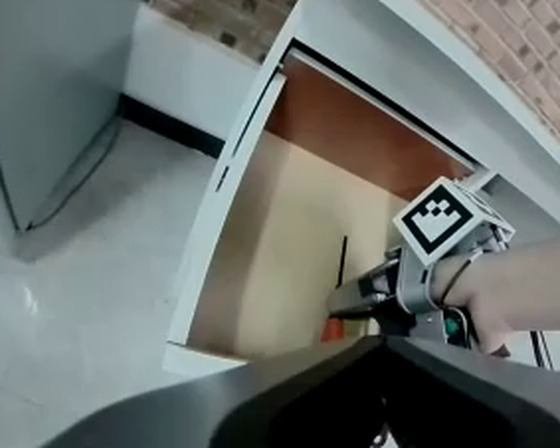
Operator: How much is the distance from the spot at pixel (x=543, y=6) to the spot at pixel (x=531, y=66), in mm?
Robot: Roughly 192 mm.
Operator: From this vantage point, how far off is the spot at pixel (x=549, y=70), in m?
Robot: Roughly 0.603 m.
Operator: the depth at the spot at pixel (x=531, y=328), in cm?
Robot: Roughly 16.6 cm.
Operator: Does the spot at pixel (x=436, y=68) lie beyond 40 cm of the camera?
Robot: No.
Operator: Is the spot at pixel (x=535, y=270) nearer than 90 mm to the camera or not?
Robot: No.
